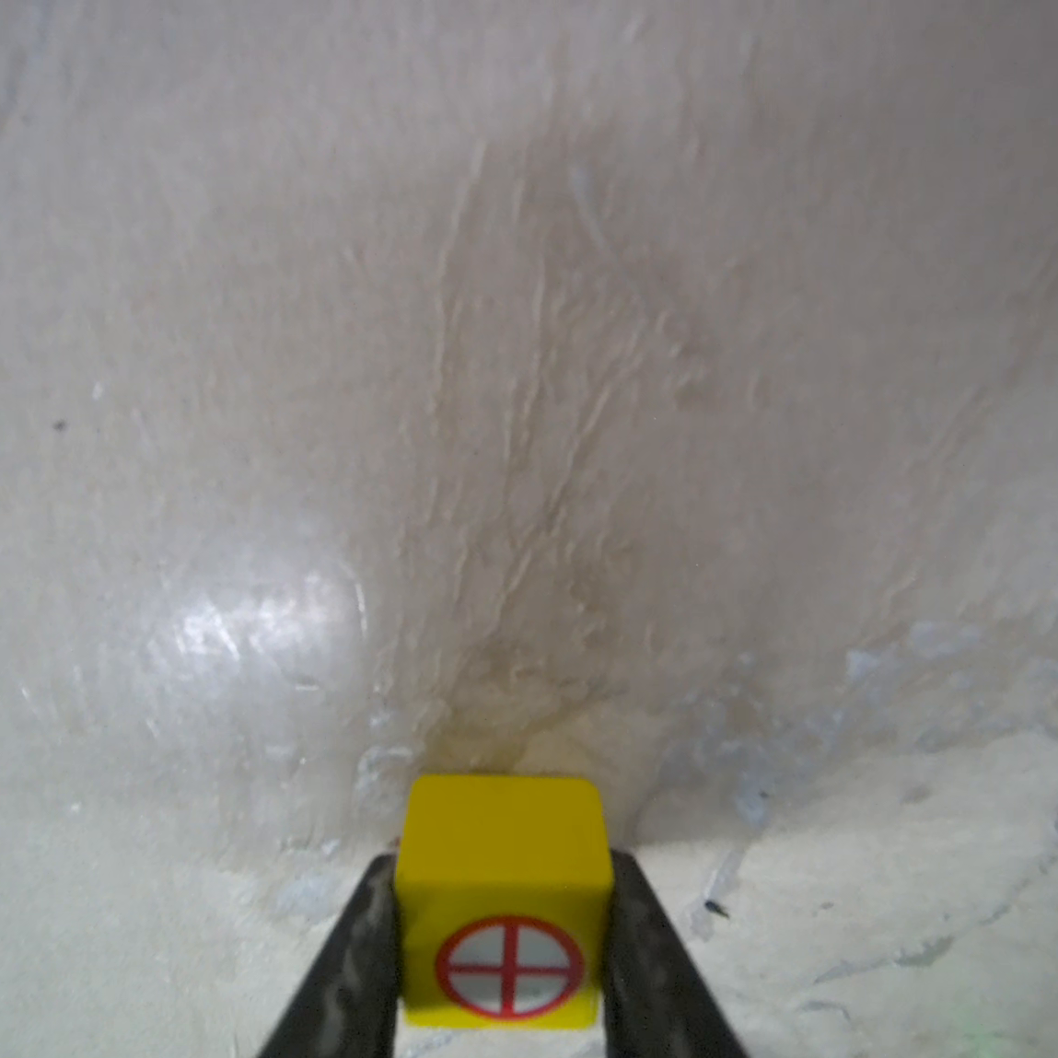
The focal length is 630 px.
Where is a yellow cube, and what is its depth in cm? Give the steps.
Position in the image: (504, 861)
Endpoints: (398, 901), (609, 901)
Apparent span = 609 − 398 = 211 px
Physical span ≈ 2.8 cm
Distance = focal length × physical span / apparent span = 630 × 2.8 / 211 = 8.4 cm
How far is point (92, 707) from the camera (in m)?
0.10
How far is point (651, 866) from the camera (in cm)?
10.6
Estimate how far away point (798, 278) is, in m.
0.07
